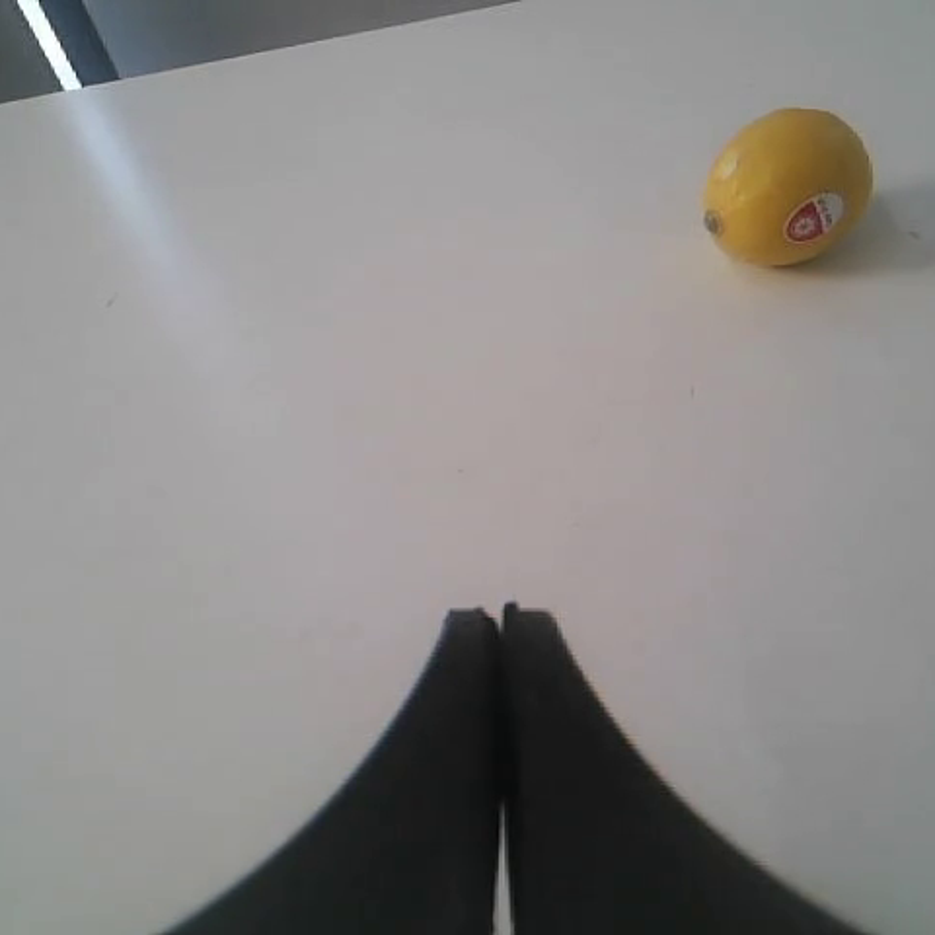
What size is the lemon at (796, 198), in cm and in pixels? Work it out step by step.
Actual span ≈ 5.4 cm
Endpoints: (735, 137), (838, 240)
Apparent span = √((838 - 735)² + (240 - 137)²) = 146 px
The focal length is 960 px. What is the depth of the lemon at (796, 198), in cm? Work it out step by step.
Depth = focal length · actual span / apparent span = 960 · 5.4 / 146 = 35.5 cm
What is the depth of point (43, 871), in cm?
24.3
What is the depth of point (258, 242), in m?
0.486
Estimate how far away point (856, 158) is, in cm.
35.0
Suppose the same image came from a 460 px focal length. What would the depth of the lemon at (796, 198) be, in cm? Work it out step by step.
Depth = focal length · actual span / apparent span = 460 · 5.4 / 146 = 17.0 cm
